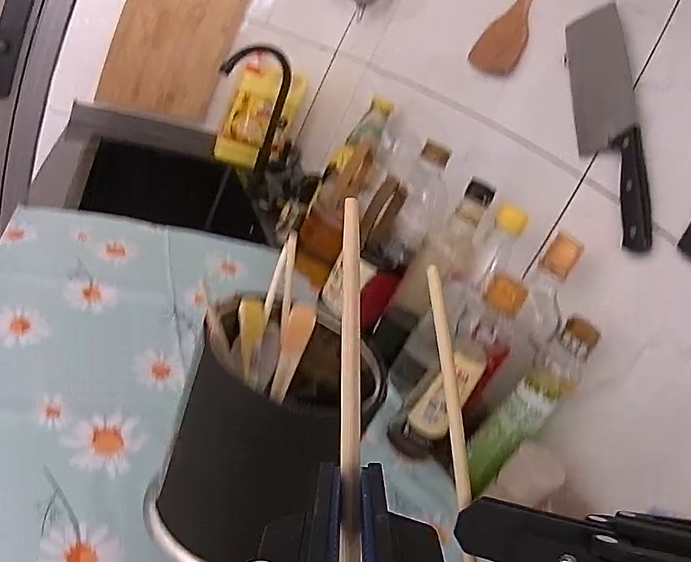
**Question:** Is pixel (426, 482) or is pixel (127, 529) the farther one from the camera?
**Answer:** pixel (426, 482)

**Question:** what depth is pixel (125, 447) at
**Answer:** 34.6 centimeters

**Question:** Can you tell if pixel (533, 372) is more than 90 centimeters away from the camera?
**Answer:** no

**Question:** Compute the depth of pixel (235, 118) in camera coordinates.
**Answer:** 105.2 centimeters

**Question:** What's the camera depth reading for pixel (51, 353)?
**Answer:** 39.2 centimeters

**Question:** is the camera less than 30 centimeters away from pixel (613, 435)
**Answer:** no

